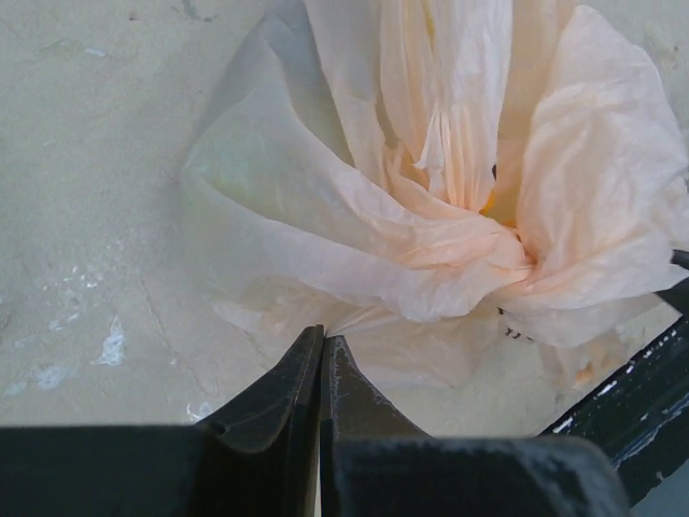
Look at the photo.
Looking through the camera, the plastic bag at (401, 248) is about 146 mm away.
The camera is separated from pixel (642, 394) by 363 mm.
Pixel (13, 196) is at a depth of 241 mm.
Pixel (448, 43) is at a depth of 140 mm.
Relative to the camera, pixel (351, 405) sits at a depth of 85 mm.
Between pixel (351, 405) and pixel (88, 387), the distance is 241 mm.
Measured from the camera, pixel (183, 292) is 270 mm away.
